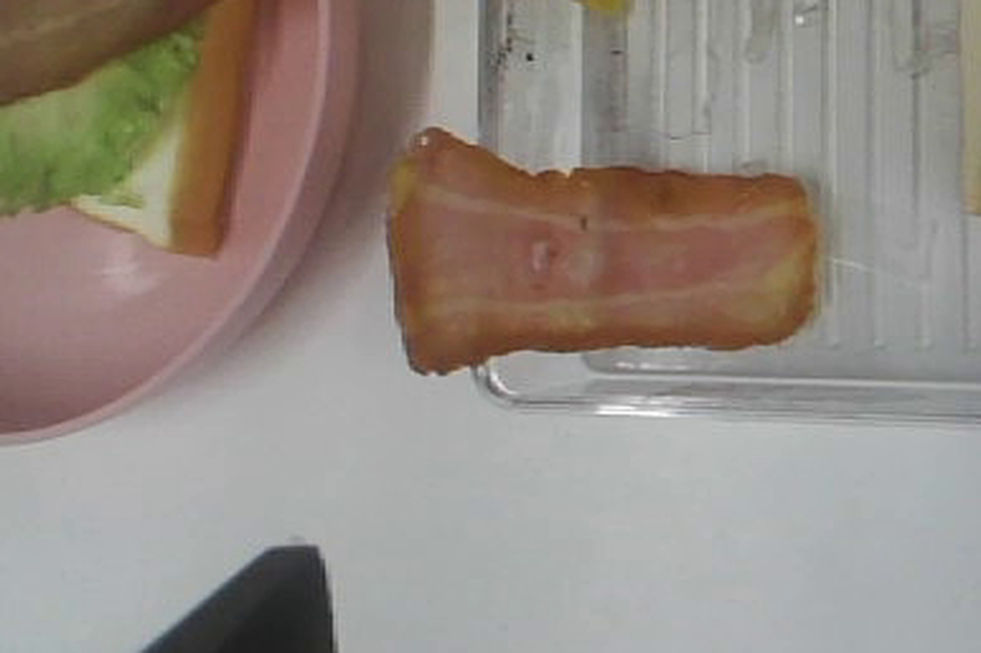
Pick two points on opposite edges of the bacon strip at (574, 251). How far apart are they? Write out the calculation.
Actual size ≈ 10.0 cm
Edge pixels: (390, 251), (817, 251)
Size in the image = 817 - 390 = 427 px
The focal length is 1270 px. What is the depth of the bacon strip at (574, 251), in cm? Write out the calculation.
Depth = focal length × actual size / size in the image = 1270 × 10.0 / 427 = 29.7 cm
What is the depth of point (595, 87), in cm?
32.7
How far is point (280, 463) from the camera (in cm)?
35.1
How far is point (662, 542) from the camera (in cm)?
32.2
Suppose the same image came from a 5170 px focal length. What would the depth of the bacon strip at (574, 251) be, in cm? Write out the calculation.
Depth = focal length × actual size / size in the image = 5170 × 10.0 / 427 = 121.1 cm
